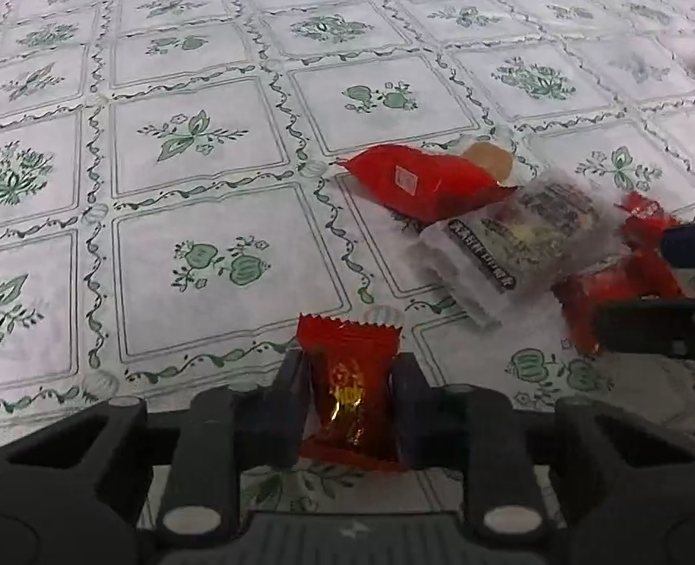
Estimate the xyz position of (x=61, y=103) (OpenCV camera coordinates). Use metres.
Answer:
(-0.166, -0.100, 0.274)

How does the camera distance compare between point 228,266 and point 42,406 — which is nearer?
point 42,406

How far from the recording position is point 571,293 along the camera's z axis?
0.195m

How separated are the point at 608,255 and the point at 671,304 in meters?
0.052

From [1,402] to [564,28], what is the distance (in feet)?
1.348

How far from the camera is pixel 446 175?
205 millimetres

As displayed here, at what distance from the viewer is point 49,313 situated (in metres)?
0.189

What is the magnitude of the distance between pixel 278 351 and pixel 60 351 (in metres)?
0.080

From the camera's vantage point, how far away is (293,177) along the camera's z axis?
240 mm

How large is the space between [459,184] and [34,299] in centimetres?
17.2

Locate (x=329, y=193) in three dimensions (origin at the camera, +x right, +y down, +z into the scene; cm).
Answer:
(-0.8, -3.8, 23.6)

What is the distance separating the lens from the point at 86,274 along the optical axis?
0.202m

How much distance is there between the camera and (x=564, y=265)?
191 mm

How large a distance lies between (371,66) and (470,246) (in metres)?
0.161

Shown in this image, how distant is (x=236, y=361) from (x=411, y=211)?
8.7 cm

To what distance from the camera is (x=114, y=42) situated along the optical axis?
320 millimetres

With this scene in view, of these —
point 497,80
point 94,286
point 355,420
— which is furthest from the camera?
point 497,80

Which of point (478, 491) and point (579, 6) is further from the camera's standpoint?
point (579, 6)

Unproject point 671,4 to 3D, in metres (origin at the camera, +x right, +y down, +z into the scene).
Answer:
(0.320, -0.265, 0.420)

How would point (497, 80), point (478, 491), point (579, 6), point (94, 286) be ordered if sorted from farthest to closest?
point (579, 6)
point (497, 80)
point (94, 286)
point (478, 491)

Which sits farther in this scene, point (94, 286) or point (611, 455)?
point (94, 286)

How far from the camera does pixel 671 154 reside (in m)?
0.265

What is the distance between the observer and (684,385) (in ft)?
0.574
